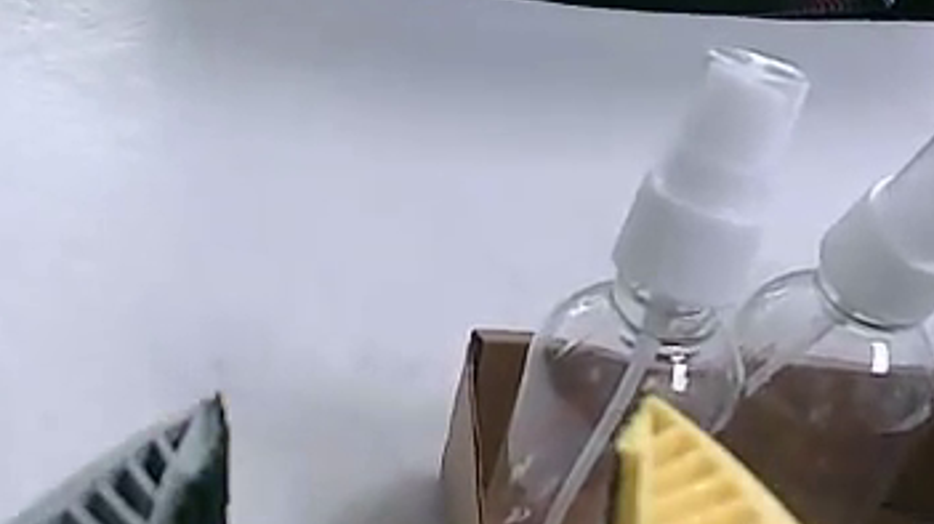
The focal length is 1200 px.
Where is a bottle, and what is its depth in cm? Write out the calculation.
Pixel: (645, 333)
Endpoints: (550, 316), (731, 407)
Size in the image = √((731 - 550)² + (407 - 316)²) = 203 px
Real size ≈ 3.8 cm
Depth = focal length × real size / size in the image = 1200 × 3.8 / 203 = 22.5 cm
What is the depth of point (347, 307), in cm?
37.7
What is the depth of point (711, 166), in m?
0.20
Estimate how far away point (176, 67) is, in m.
0.47
